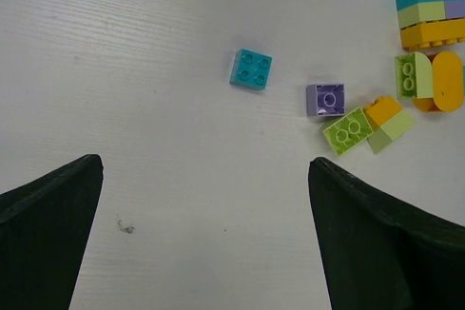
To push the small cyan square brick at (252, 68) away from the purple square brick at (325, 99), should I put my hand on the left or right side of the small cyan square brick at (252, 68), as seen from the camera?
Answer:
right
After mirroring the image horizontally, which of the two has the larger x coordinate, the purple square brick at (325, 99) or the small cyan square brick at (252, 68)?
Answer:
the small cyan square brick
